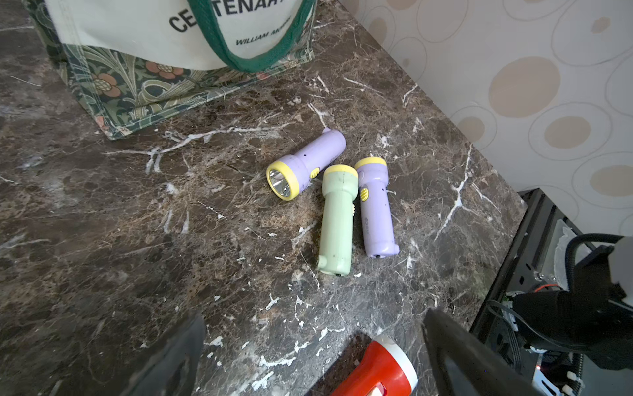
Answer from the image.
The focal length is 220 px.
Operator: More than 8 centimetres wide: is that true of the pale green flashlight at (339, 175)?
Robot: no
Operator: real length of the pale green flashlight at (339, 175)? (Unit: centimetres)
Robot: approx. 12.0 centimetres
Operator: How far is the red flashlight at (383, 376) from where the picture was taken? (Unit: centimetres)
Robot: approx. 19.3 centimetres
